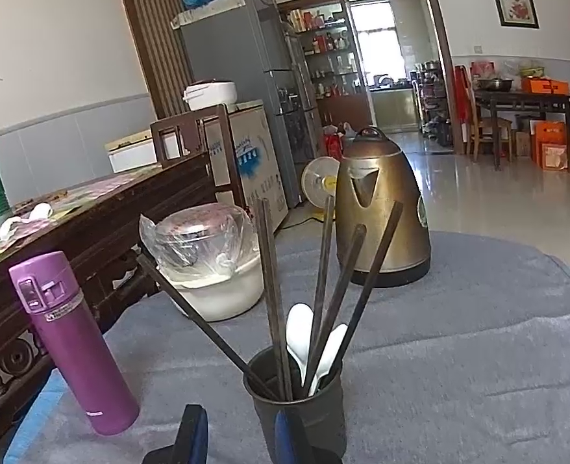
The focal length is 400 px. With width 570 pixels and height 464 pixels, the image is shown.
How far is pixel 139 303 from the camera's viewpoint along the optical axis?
704 mm

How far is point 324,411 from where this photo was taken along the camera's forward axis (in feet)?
0.933

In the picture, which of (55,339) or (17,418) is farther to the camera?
(17,418)

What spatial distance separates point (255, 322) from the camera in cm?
57.3

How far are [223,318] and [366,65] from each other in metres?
4.629

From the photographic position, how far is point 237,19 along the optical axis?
8.910ft

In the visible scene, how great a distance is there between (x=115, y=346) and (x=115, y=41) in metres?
2.299

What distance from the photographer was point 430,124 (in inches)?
182.31

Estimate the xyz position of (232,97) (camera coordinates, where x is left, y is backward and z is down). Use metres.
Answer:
(0.310, -2.423, -0.863)

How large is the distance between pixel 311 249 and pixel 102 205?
41.1 centimetres

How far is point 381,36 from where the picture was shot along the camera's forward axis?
4329mm

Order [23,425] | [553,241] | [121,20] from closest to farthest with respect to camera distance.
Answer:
1. [23,425]
2. [553,241]
3. [121,20]

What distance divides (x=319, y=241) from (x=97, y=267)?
1.439 ft

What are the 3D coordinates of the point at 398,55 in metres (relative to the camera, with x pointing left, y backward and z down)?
(-1.388, -4.374, -2.164)

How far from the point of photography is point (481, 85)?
364.3 cm

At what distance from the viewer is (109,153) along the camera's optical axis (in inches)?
75.28

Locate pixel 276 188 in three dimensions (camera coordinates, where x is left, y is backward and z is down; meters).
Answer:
(0.058, -2.802, -0.303)

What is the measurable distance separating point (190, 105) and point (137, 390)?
2.277 m

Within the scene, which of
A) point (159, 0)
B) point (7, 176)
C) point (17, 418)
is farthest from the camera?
point (159, 0)

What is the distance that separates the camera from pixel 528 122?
12.156 feet

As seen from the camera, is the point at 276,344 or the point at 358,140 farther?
the point at 358,140

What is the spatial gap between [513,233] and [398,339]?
2070mm

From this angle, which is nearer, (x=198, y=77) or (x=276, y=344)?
(x=276, y=344)
